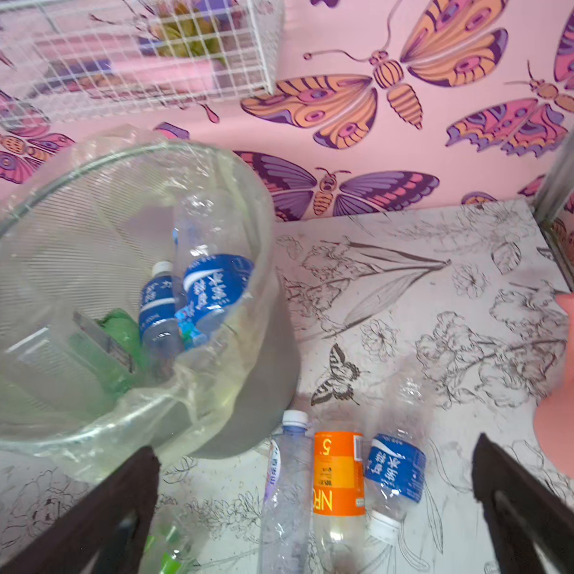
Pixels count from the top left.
How wide is the orange-label bottle at <337, 447> where the fingers would close on it (millimeters)? Leave out the unit.
Answer: 54
Measure the width of the Pocari Sweat bottle at <395, 469> from the image. Give it in millimeters. Leave out the unit.
Answer: 57
